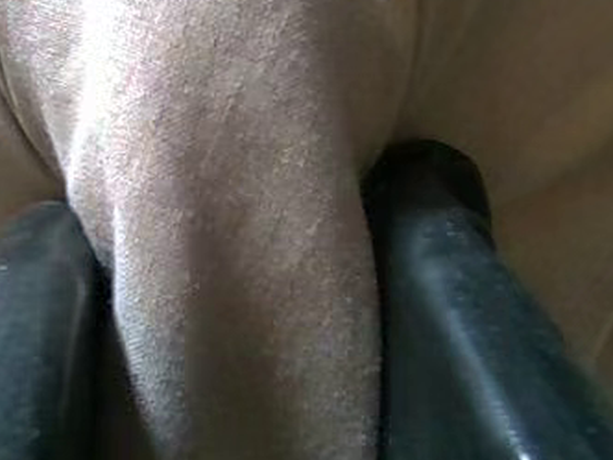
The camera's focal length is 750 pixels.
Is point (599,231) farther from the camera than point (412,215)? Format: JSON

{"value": true}

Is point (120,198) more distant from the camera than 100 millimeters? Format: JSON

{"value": false}

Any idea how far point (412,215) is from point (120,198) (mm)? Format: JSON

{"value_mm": 29}

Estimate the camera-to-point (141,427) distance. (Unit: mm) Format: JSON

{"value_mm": 71}

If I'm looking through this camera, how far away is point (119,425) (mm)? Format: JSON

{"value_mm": 70}

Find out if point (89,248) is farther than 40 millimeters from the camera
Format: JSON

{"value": true}

